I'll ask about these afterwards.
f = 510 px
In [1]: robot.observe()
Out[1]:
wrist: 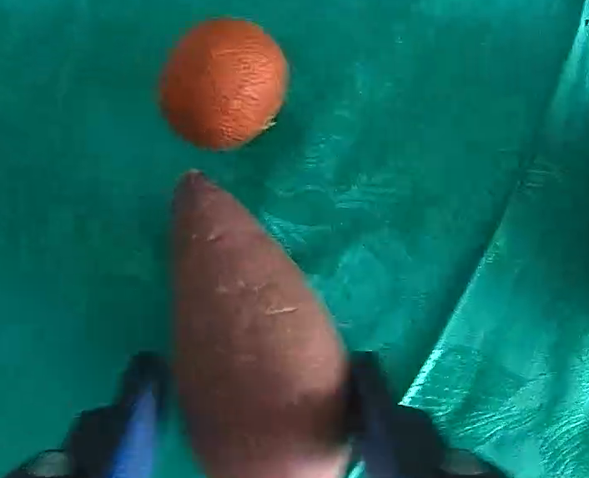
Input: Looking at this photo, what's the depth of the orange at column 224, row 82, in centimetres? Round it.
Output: Roughly 10 cm from the viewpoint.
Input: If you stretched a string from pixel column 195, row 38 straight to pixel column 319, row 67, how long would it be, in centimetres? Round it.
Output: Roughly 4 cm in a straight line.
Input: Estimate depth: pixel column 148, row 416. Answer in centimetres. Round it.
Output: Maybe 10 cm.
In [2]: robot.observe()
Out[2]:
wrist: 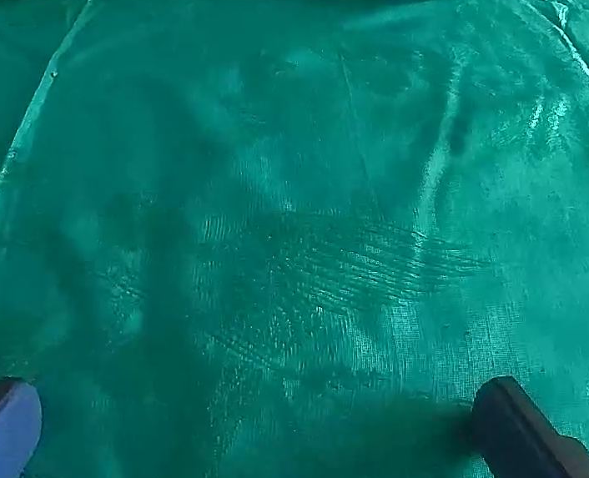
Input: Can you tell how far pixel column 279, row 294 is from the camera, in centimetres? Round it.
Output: Roughly 13 cm from the viewpoint.
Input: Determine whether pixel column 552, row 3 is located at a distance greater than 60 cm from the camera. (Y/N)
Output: N.
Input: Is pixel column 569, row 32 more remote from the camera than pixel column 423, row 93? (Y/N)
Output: Y.
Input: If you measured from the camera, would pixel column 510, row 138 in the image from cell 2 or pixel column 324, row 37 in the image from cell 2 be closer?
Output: Should be pixel column 510, row 138 in the image from cell 2.
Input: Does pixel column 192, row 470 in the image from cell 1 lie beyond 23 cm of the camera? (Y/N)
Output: N.
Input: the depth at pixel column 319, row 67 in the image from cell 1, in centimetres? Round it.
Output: Roughly 13 cm.
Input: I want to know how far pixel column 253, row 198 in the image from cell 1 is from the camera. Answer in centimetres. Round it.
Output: Approximately 13 cm.
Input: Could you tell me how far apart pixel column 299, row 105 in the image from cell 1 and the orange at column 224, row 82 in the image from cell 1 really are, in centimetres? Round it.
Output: Straight line: 3 cm.
